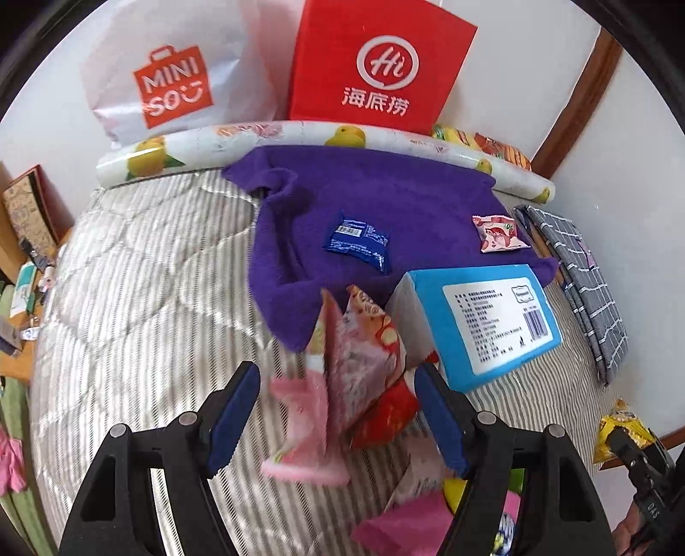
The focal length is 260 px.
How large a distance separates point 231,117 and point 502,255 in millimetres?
378

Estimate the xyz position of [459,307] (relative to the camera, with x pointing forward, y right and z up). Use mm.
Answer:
(161, 80, -7)

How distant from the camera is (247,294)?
0.20 metres

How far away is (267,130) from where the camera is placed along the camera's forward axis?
25.3 centimetres

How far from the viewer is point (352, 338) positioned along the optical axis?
12.3 cm

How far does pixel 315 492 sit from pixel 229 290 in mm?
165

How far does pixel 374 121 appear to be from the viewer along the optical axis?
0.32 meters

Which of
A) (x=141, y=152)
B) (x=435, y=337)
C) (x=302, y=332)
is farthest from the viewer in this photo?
(x=141, y=152)

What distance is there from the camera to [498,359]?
15.0 cm

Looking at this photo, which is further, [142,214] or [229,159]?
[229,159]

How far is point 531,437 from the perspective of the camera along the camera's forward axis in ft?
0.20

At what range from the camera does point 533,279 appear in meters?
0.20

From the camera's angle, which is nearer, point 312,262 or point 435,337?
point 435,337

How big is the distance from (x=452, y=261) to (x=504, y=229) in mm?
116

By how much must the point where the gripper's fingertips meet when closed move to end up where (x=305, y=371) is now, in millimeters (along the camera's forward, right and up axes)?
(51, -23, -18)

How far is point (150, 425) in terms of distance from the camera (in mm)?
132

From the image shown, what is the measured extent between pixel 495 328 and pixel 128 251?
0.33 meters

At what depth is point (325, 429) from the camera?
11.7cm

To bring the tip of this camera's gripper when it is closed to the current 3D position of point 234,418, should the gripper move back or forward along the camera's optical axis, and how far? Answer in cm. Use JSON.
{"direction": "back", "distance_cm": 5.1}

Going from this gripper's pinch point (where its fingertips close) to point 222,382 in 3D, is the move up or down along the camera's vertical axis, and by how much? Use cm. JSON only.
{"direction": "down", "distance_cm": 2.4}

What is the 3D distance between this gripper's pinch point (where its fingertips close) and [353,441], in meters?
0.05

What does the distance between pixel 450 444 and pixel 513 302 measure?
6.23 inches

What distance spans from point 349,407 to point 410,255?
7.14 inches

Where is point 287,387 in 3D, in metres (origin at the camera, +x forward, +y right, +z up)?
(0.154, -0.031, -0.056)

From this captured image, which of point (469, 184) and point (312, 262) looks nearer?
point (312, 262)

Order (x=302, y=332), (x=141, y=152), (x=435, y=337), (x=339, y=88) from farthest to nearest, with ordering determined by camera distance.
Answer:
1. (x=339, y=88)
2. (x=141, y=152)
3. (x=302, y=332)
4. (x=435, y=337)

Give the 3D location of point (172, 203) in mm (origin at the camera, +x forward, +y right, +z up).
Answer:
(238, -185, 105)
